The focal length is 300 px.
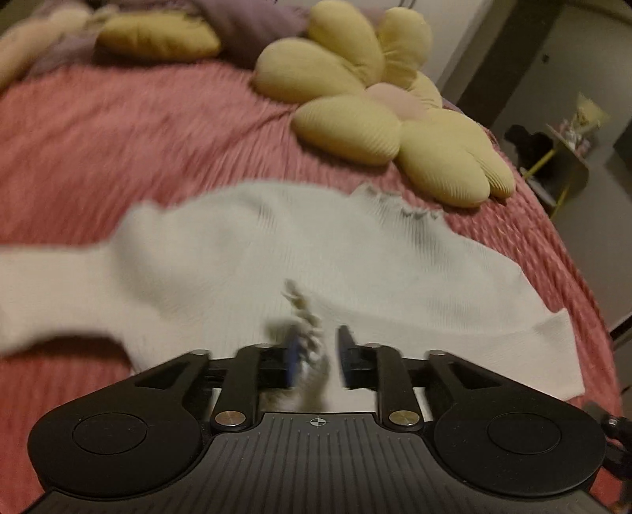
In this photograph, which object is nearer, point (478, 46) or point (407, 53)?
point (407, 53)

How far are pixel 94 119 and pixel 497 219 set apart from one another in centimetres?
59.8

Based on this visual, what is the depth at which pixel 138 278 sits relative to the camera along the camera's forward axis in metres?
0.164

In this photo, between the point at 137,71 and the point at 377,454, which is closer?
the point at 377,454

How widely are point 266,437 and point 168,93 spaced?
466 mm

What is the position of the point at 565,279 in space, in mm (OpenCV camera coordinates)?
(442, 32, 383)

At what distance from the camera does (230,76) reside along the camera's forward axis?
44.5cm

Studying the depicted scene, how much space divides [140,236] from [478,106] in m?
3.666

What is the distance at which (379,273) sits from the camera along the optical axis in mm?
246

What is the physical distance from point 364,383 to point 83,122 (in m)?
0.416

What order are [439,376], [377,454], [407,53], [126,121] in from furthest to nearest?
[407,53] > [126,121] > [439,376] > [377,454]

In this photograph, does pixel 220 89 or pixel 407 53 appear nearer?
pixel 220 89

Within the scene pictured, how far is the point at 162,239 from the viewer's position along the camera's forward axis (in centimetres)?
18.9

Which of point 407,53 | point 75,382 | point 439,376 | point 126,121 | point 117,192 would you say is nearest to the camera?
point 439,376

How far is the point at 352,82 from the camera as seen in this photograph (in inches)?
17.13

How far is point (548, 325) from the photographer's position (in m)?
0.279

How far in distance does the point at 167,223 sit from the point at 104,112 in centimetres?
25.6

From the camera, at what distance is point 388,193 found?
309 millimetres

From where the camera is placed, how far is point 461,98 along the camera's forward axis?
3.003m

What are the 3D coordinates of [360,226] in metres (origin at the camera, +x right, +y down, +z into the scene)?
(0.041, -0.033, 0.274)

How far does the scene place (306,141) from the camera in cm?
35.0

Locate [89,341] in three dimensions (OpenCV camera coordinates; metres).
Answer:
(-0.144, 0.051, 0.142)

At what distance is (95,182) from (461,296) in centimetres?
37.0
